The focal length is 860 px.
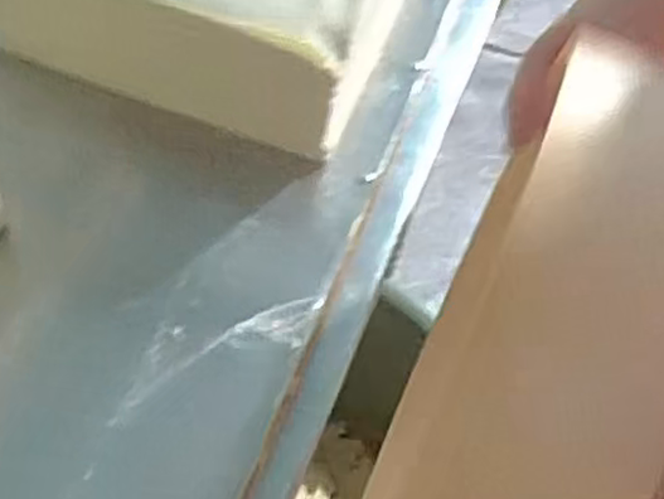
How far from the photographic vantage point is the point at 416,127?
0.61m

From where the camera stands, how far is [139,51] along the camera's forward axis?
0.54 m

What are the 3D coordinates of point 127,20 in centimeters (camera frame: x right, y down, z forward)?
(-12.6, -14.2, 52.2)

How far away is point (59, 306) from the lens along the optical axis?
49.3cm

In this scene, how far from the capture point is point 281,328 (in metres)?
0.50

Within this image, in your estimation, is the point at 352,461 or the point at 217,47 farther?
the point at 352,461

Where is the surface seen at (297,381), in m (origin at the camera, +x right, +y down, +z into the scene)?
(-0.019, 0.073, 0.477)

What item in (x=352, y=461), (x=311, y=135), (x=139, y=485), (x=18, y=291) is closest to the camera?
(x=139, y=485)

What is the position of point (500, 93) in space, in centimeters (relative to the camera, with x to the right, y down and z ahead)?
(36.0, -33.3, 185.3)

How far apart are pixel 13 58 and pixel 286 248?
0.25 meters

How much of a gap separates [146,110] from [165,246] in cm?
11.8

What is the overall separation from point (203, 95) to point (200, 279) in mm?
130

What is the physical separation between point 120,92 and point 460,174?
48.85 inches

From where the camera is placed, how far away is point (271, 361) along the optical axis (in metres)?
0.48

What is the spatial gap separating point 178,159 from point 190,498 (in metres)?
0.24

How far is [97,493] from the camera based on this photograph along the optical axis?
42.5 cm

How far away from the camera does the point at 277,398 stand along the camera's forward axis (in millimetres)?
467

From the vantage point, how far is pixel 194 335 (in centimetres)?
48.3

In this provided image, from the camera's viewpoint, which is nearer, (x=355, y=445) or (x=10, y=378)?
(x=10, y=378)

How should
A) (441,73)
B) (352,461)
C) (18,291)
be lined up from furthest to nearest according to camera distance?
(352,461)
(441,73)
(18,291)

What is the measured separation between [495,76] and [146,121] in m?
1.42

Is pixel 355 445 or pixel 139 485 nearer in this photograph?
pixel 139 485

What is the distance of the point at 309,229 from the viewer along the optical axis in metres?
0.54
